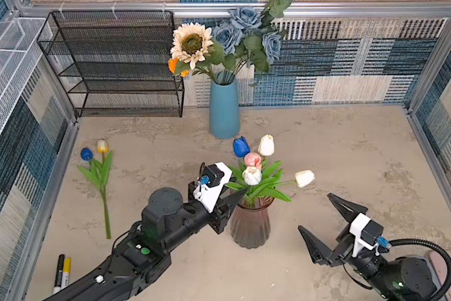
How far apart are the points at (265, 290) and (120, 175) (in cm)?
52.8
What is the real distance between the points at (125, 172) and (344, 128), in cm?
72.7
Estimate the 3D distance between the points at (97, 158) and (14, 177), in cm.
22.7
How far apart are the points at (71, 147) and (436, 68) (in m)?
1.205
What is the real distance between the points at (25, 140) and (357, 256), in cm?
89.8
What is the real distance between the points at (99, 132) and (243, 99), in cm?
50.6
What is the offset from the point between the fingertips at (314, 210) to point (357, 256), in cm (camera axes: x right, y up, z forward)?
6.9, -7.7, -5.1
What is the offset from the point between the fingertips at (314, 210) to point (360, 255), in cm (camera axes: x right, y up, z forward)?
7.4, -7.5, -5.2
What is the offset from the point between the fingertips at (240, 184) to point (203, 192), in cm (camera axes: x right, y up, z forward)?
-6.9, 0.0, -11.5
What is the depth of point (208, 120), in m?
1.143
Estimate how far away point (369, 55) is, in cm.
114.0
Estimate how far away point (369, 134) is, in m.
1.178
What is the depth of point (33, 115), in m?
1.036
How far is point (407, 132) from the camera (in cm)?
118.1
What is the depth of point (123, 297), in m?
0.560
